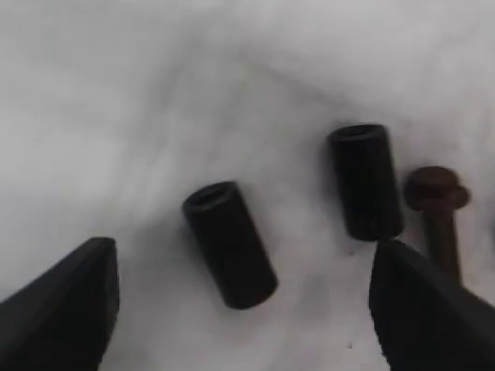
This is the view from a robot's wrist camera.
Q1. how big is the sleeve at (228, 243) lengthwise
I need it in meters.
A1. ~0.037 meters

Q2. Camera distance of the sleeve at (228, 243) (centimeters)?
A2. ~12.9 centimeters

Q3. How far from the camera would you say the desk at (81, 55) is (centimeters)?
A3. ~12.7 centimeters

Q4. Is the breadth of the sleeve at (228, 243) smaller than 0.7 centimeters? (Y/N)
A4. N

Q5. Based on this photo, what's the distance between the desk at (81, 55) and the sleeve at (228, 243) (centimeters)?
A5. ~6.6 centimeters

